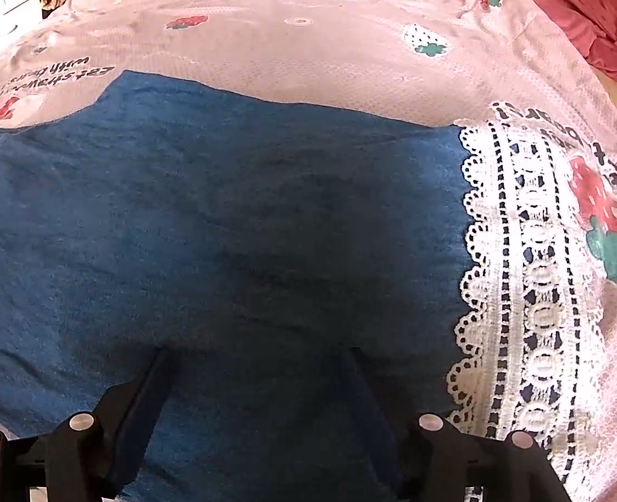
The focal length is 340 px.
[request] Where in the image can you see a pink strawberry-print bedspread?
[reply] (287, 37)
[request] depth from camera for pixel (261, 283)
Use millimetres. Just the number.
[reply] 122
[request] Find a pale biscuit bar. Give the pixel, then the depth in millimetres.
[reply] pale biscuit bar not found
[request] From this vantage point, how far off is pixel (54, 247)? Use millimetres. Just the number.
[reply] 127
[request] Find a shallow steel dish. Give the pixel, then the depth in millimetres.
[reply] no shallow steel dish in view
